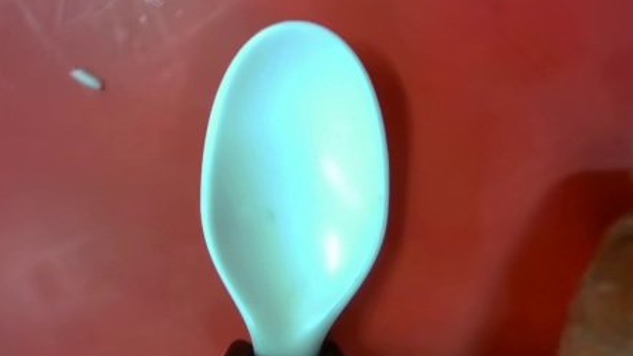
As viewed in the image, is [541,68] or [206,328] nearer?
[541,68]

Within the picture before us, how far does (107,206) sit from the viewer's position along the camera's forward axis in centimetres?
9.6

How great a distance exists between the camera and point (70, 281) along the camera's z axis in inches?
3.99

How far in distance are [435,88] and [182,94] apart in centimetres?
4.7

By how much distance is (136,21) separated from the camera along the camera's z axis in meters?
0.086

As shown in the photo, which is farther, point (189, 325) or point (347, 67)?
point (189, 325)

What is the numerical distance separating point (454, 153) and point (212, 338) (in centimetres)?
6.3

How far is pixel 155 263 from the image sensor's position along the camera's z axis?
9.6cm

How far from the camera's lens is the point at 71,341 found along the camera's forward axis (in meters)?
0.105

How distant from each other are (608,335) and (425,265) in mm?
29

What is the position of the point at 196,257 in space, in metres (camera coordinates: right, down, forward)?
(-0.025, 0.017, 0.095)

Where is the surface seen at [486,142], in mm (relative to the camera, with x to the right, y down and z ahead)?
(29, -6, 81)

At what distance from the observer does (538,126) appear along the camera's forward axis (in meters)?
0.079

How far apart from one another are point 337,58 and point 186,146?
0.034 metres

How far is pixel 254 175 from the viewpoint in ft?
0.267

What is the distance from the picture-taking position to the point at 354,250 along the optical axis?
8.1 cm

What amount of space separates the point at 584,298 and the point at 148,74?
0.085 metres

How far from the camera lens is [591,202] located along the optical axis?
8.1cm

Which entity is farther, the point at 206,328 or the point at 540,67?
the point at 206,328

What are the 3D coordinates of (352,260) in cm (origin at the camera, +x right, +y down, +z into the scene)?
(0.6, 1.4, 8.1)

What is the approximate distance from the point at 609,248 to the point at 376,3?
53 millimetres
